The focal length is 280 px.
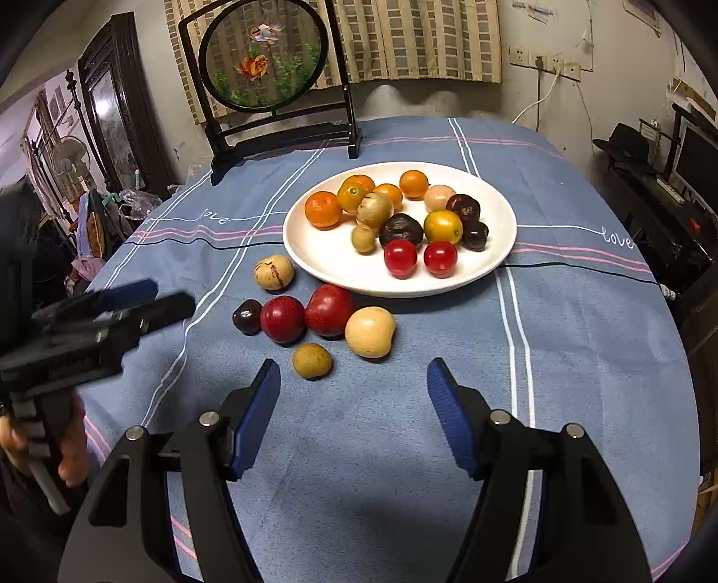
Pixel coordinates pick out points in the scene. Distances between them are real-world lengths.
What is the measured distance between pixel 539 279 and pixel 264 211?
14.83 inches

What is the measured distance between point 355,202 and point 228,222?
23.5 cm

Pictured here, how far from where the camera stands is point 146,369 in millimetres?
226

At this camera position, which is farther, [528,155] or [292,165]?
[292,165]

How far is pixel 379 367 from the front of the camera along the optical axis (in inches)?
7.91

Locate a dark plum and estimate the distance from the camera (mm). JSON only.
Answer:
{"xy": [247, 316], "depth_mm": 234}

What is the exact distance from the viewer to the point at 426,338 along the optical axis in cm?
20.8

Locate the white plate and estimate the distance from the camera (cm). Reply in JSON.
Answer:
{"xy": [323, 256], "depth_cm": 28.6}

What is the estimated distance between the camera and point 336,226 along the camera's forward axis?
1.058ft

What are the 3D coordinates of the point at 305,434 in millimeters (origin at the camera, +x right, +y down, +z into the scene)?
(-35, 98, 172)

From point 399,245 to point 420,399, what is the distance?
0.424 feet

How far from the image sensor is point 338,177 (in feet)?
1.181

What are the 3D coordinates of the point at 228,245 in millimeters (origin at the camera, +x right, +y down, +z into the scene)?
(-177, -66, 353)

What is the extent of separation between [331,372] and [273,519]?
0.121 metres

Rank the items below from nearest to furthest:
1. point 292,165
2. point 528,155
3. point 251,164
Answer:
point 528,155 → point 292,165 → point 251,164

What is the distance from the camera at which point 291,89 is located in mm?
454

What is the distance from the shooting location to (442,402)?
0.096m

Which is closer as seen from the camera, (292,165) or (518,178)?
(518,178)

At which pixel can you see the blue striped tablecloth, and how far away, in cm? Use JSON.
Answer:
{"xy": [584, 337], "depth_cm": 17.3}

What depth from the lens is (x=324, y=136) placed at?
527 mm
